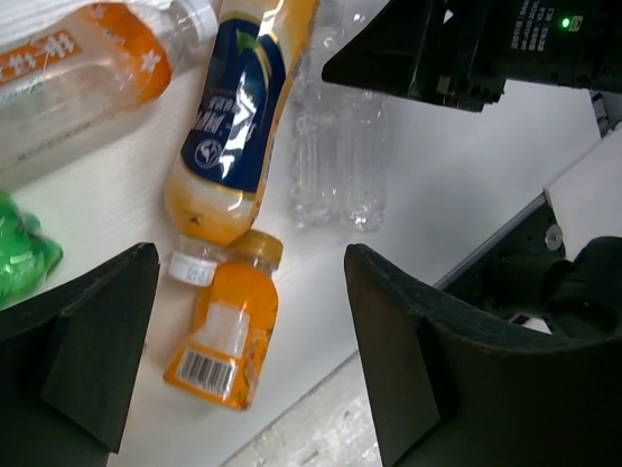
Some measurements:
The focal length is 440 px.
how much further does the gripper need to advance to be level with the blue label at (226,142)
11.5 centimetres
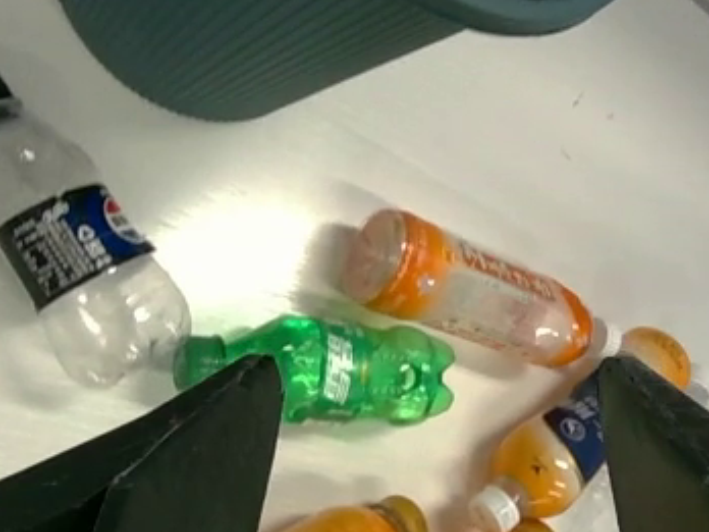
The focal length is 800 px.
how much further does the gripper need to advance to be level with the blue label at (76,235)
15.7 centimetres
